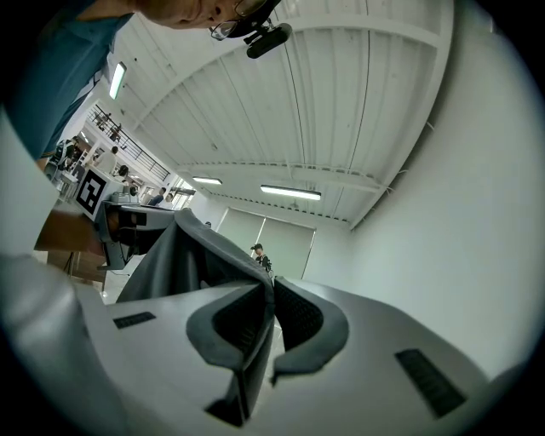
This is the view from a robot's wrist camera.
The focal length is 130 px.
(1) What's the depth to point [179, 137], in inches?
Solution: 85.8 in
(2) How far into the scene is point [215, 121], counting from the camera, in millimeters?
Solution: 1643 mm
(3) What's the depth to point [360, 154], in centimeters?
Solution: 140.3 cm
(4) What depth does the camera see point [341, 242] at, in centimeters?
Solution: 317.4 cm
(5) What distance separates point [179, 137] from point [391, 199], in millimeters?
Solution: 4113 mm
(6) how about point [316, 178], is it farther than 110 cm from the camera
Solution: yep
